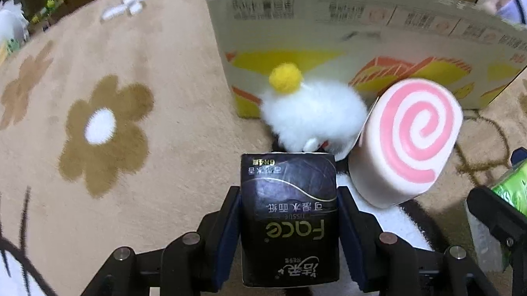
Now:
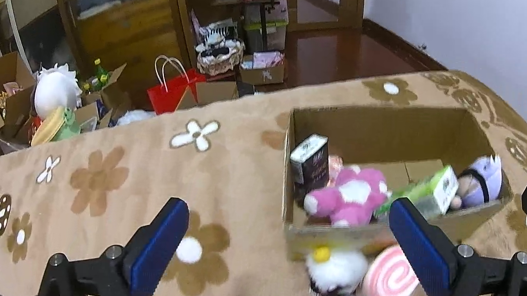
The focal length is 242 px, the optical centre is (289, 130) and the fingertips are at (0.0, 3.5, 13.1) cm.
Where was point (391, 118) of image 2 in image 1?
out of view
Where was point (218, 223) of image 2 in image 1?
[140, 83]
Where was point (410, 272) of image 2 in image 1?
[441, 119]
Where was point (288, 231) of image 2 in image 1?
out of view
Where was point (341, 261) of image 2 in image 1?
[321, 92]
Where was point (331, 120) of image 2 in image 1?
out of view
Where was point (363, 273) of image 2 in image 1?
[361, 121]
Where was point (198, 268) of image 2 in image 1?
[109, 149]
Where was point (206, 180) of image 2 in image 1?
[132, 38]
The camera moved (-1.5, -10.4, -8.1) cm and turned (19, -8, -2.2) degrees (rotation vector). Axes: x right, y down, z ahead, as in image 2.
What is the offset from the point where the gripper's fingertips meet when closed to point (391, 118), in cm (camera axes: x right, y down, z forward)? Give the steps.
Match in image 1: out of view, so can't triangulate
Depth by eye ≈ 28.1 cm
Right of the camera ≈ 12.7 cm
Down from the camera ≈ -1.5 cm
Offset = (right, down, depth) − fingertips = (12.7, -1.5, 28.1) − (0.0, 3.5, 13.1) = (12.7, -5.0, 15.0) cm
Between the fingers? no
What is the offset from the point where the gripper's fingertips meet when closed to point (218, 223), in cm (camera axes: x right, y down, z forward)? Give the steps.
Match in image 1: (140, 83)
Lens distortion: too large to triangulate
Depth by eye ≈ 28.9 cm
Right of the camera ≈ -9.2 cm
Down from the camera ≈ 12.2 cm
Offset = (right, down, depth) − fingertips = (-9.2, 12.2, 28.9) − (0.0, 3.5, 13.1) = (-9.2, 8.7, 15.8) cm
Between the fingers? no
